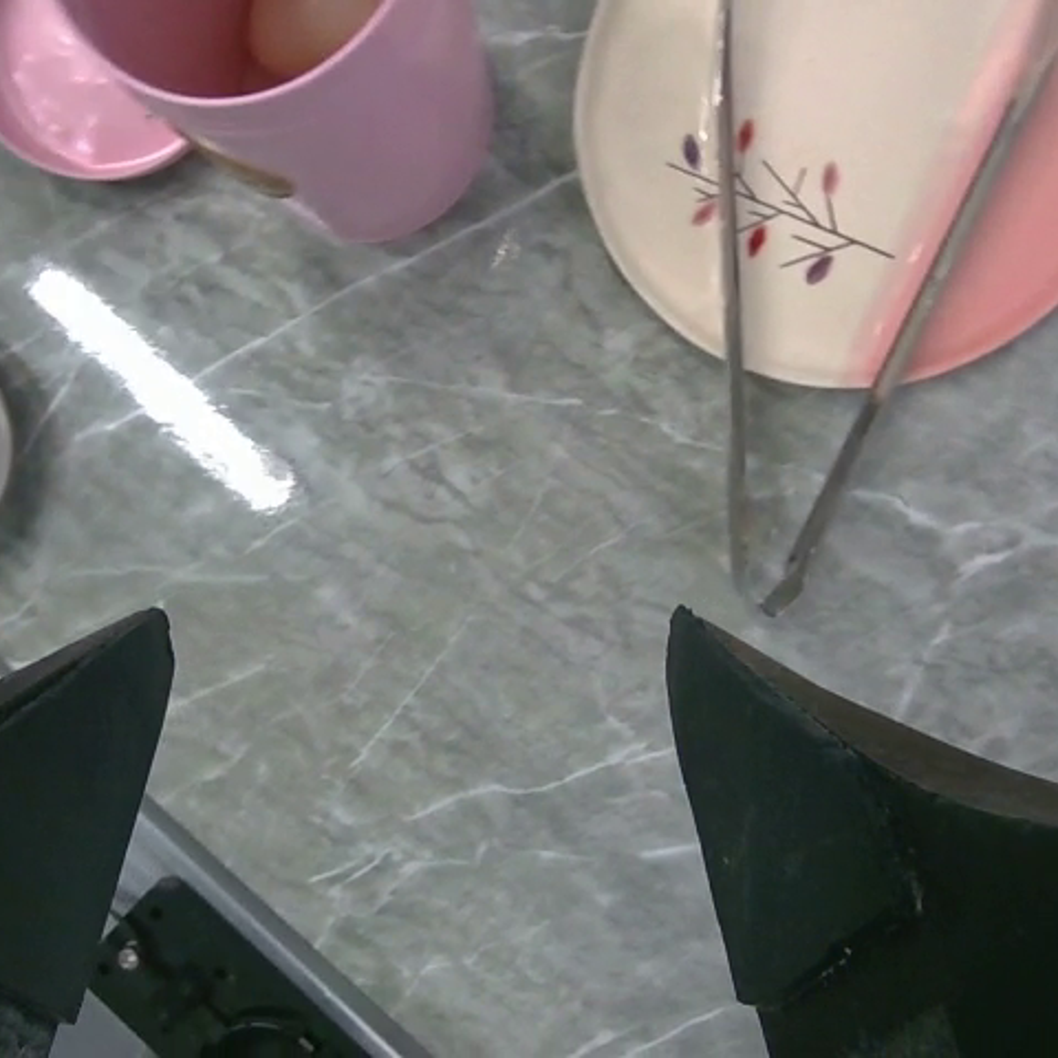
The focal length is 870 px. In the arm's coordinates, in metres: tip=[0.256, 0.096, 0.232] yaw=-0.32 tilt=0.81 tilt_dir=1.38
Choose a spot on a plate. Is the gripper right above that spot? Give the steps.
Plate: pixel (847, 170)
Where the gripper would land: (506, 527)
Offset right in the picture ≈ 0.131 m
Offset up in the picture ≈ 0.140 m
Picture right, in the arm's axes = (cos(yaw), sin(yaw)) = (cos(-0.32), sin(-0.32)) = (0.949, -0.315)
Picture up, in the arm's axes = (-sin(yaw), cos(yaw)) = (0.315, 0.949)
Move = offset right × picture right + offset up × picture up = 0.131 × (0.949, -0.315) + 0.140 × (0.315, 0.949) = (0.168, 0.092) m
New position = tip + move = (0.256, 0.096) + (0.168, 0.092) = (0.424, 0.188) m
Distance to move = √(0.168² + 0.092²) = 0.192 m
Lined up (within 0.02 m)? 0.192 ≥ 0.02, so no
